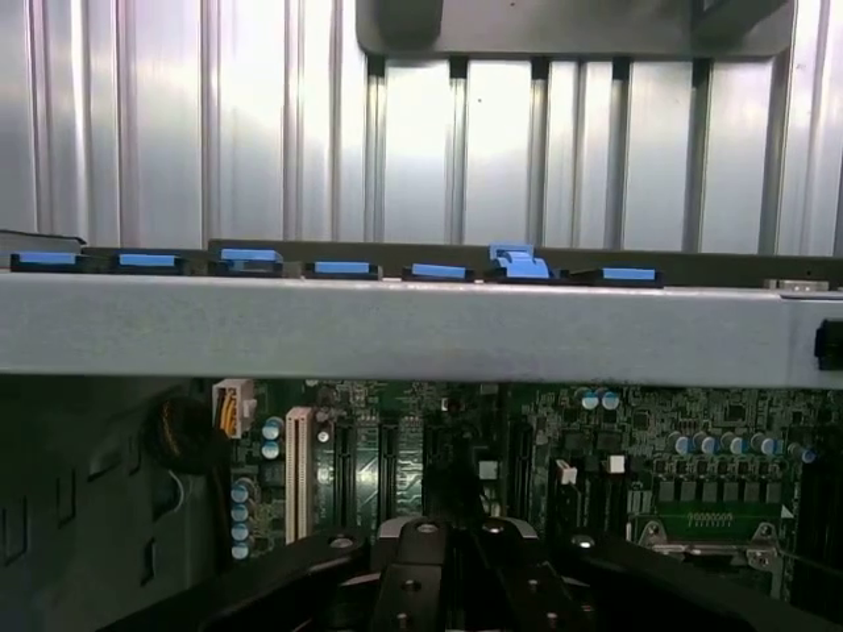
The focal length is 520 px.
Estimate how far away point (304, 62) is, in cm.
24.5
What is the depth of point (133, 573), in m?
0.173
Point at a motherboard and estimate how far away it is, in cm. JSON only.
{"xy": [689, 473], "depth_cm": 24.6}
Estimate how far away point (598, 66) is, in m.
0.250
